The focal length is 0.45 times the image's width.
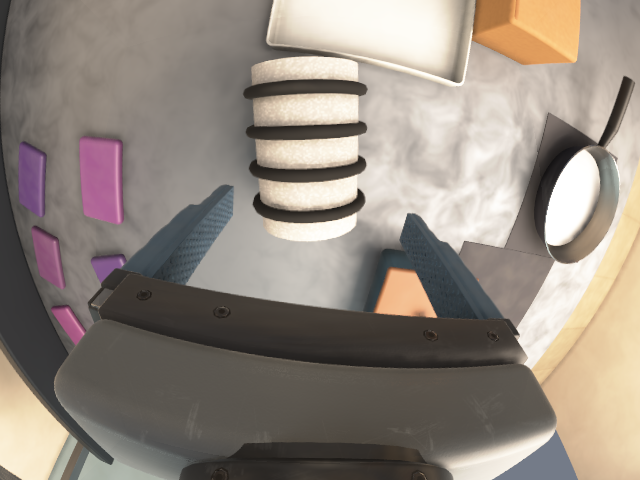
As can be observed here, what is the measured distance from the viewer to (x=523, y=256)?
1.269 feet

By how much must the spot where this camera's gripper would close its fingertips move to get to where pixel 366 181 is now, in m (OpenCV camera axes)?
(0.058, -0.053, 0.136)

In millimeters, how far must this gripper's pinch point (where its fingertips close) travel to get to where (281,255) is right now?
196

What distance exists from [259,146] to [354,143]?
0.282ft

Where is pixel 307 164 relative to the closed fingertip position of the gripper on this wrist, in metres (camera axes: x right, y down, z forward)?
(-0.010, -0.043, 0.022)

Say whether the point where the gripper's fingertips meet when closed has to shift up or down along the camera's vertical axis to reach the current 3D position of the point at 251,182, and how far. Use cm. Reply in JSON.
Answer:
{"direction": "up", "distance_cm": 5.2}

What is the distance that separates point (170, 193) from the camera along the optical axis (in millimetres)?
350

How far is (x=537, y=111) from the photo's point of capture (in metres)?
0.287

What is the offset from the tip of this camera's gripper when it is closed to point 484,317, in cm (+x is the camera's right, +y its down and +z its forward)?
(6.9, 5.2, -10.5)

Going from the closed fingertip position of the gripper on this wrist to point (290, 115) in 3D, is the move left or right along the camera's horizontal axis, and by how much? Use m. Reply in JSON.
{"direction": "left", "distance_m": 0.023}

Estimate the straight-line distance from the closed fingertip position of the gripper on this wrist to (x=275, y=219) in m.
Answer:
0.058

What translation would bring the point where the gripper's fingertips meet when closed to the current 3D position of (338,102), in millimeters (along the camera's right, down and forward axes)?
(15, -92, 6)

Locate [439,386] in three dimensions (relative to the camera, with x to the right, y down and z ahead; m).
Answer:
(0.028, 0.035, 0.057)

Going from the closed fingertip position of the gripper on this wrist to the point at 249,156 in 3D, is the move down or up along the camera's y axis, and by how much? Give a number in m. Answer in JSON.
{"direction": "up", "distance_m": 0.082}

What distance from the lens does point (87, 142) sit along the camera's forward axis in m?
0.293

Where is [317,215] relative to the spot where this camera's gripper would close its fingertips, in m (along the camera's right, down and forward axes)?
(-0.002, -0.001, 0.035)

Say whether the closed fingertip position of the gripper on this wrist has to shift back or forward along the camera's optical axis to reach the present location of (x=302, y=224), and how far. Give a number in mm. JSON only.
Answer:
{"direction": "forward", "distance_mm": 47}

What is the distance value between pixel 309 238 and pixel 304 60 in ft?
0.506

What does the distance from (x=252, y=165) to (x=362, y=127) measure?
10.6 centimetres

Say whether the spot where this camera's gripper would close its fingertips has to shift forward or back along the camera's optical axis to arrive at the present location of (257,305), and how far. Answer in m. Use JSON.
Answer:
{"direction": "back", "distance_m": 0.132}
